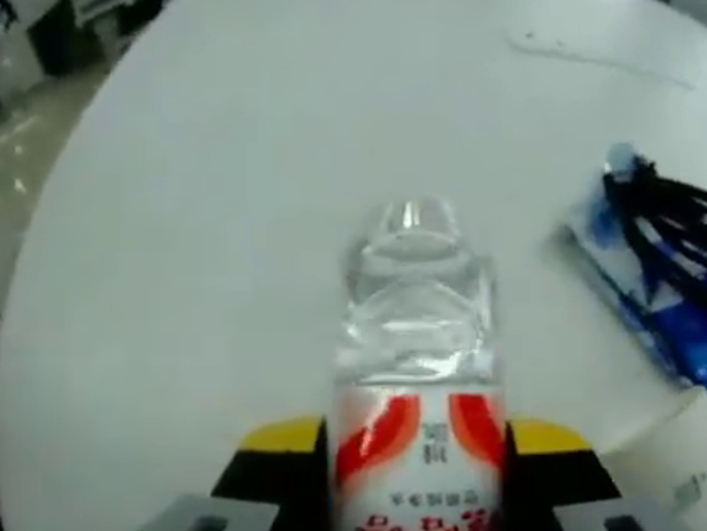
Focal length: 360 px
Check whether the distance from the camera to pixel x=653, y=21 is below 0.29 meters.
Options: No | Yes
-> No
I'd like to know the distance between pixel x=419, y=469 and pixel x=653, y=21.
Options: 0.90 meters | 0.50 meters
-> 0.90 meters
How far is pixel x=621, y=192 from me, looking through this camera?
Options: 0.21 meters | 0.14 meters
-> 0.14 meters
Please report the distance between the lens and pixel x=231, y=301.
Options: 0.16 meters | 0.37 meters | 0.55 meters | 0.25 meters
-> 0.16 meters
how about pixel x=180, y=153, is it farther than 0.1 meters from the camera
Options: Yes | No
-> Yes
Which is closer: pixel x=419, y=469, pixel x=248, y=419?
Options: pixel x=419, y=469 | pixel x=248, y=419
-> pixel x=419, y=469
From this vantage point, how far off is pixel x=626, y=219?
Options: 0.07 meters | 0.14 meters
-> 0.14 meters
